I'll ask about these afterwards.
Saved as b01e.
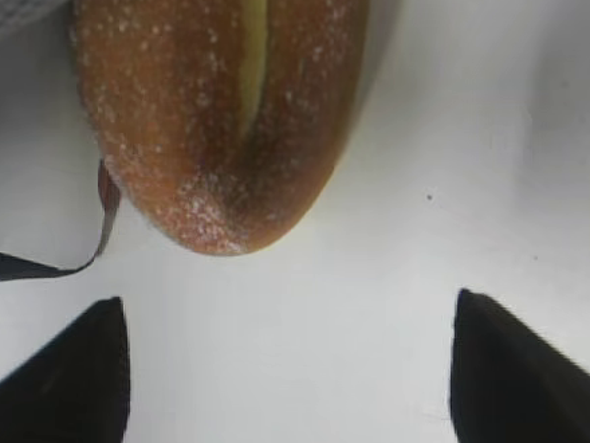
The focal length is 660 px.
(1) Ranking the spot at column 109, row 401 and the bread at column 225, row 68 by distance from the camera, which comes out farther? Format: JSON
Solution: {"estimate": "bread at column 225, row 68"}
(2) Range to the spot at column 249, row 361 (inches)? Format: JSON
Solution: {"estimate_in": 8.4}
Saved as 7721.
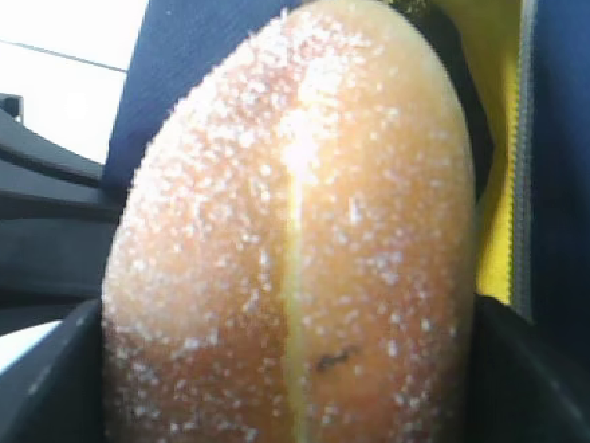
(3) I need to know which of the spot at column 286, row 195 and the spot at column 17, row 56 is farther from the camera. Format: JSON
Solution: {"estimate": "spot at column 17, row 56"}
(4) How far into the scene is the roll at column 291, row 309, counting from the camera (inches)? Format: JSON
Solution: {"estimate_in": 3.5}
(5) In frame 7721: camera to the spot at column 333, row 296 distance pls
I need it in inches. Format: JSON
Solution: {"estimate_in": 3.5}
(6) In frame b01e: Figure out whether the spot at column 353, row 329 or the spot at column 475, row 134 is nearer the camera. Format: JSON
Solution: {"estimate": "spot at column 475, row 134"}
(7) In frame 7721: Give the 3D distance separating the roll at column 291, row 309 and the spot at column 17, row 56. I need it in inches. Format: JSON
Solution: {"estimate_in": 22.9}
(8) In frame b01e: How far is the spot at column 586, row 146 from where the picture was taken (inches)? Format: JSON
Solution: {"estimate_in": 6.3}
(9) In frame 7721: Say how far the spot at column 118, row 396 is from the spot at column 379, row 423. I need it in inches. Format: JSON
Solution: {"estimate_in": 1.6}
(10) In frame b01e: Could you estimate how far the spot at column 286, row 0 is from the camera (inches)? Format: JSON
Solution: {"estimate_in": 4.9}
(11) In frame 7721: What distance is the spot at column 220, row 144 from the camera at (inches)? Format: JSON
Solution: {"estimate_in": 3.6}
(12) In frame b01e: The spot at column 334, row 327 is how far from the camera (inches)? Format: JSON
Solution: {"estimate_in": 7.8}
